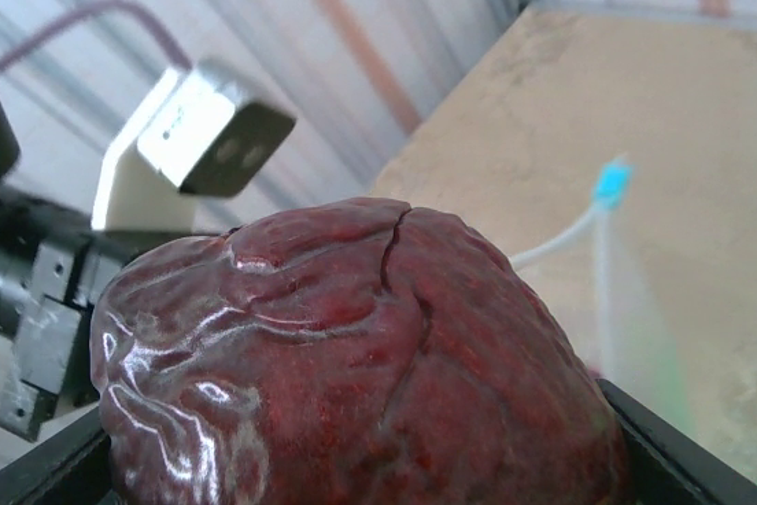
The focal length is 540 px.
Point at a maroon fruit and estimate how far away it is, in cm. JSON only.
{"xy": [333, 379], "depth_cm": 7.1}
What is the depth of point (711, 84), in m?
0.559
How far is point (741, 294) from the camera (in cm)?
43.1
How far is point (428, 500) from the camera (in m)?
0.066
